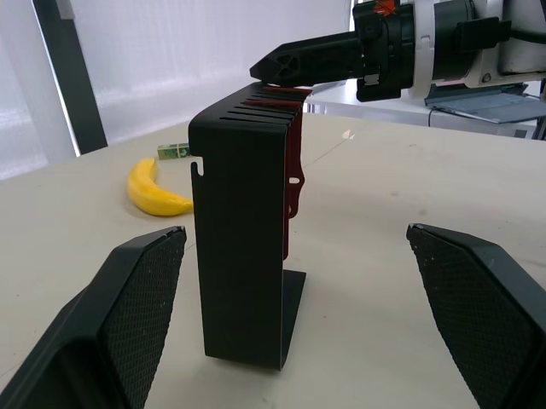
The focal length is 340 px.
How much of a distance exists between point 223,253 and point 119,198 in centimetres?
33.6

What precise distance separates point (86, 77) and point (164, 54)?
214 millimetres

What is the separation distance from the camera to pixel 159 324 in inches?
3.16

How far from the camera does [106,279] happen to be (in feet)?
0.22

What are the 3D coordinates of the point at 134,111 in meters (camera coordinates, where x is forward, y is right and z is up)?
(0.802, -0.330, 0.228)

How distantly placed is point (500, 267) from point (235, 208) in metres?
0.12

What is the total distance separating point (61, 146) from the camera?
0.70m

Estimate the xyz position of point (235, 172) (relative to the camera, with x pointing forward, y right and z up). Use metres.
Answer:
(0.158, -0.017, 0.016)

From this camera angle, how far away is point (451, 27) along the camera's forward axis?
0.21m

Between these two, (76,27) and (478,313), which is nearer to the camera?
(478,313)

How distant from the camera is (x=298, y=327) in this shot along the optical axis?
0.26 meters

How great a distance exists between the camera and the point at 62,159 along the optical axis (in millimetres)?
706

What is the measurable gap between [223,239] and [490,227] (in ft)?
1.10

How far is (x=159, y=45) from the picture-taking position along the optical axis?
81.2cm

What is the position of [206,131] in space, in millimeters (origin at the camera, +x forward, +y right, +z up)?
(150, -29, 33)

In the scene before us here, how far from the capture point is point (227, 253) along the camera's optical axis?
0.17 meters

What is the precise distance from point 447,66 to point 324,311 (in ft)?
0.66

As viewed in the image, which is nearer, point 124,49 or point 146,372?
point 146,372

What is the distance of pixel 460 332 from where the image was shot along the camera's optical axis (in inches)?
3.03

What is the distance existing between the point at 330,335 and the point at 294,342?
0.091 feet

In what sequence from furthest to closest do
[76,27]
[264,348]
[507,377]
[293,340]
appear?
1. [76,27]
2. [293,340]
3. [264,348]
4. [507,377]

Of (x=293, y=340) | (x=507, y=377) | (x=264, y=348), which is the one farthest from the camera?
(x=293, y=340)

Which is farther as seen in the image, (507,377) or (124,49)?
(124,49)
